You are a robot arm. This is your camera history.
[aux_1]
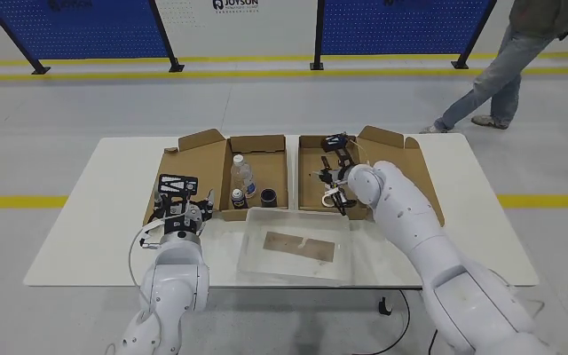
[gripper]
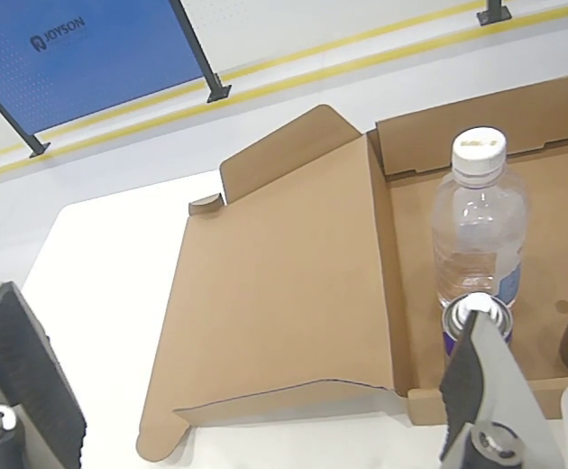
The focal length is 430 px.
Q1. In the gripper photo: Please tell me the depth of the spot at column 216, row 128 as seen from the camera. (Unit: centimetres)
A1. 241 centimeters

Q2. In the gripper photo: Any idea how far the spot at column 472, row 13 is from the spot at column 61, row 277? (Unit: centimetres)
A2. 239 centimeters

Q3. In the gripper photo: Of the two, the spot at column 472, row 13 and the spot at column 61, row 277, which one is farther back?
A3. the spot at column 472, row 13

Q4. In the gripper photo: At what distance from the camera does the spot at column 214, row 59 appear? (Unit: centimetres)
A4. 260 centimeters

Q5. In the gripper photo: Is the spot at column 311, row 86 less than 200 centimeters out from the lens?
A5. no

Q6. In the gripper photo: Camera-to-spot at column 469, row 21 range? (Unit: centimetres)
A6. 227 centimeters

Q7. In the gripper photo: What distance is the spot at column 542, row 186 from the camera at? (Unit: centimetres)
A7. 47 centimeters

